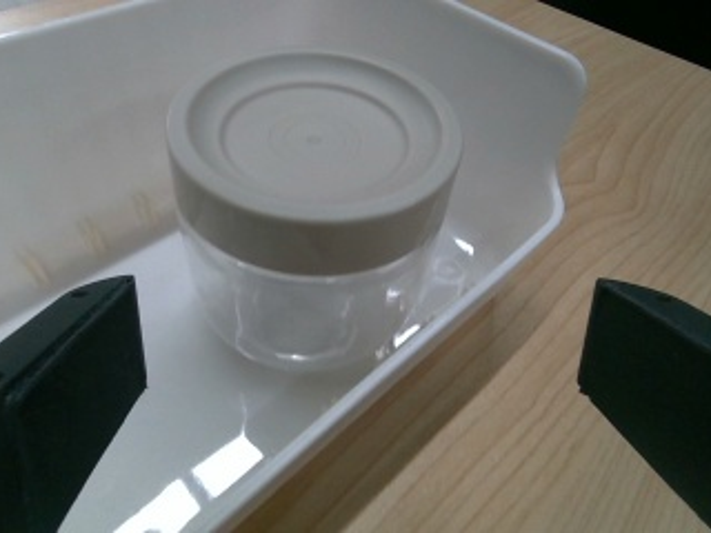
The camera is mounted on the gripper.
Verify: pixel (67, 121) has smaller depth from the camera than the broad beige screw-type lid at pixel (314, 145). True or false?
False
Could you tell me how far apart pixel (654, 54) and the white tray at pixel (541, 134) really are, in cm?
Around 27.9 cm
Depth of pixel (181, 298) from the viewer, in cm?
Around 19.2 cm
